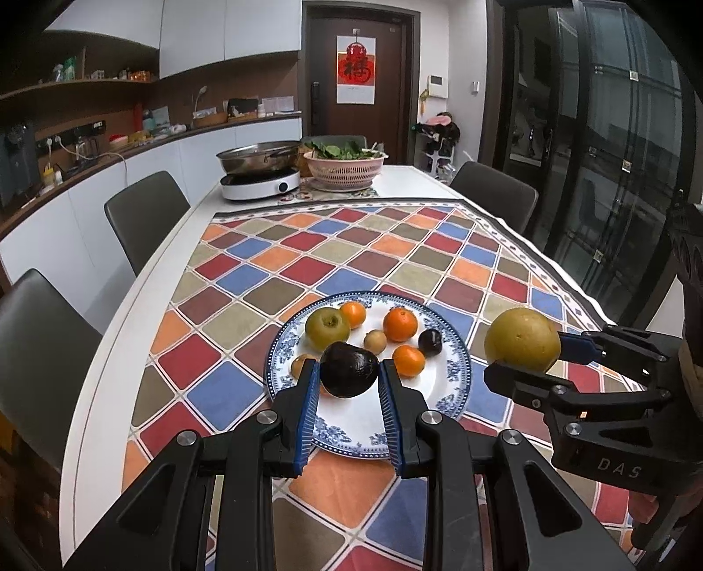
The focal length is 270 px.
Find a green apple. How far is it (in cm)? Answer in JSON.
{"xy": [325, 326], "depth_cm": 26.9}
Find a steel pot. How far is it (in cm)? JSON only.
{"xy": [277, 155], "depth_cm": 61.2}
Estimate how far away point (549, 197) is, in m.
1.180
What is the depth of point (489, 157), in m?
1.554
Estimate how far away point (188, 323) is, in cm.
32.5
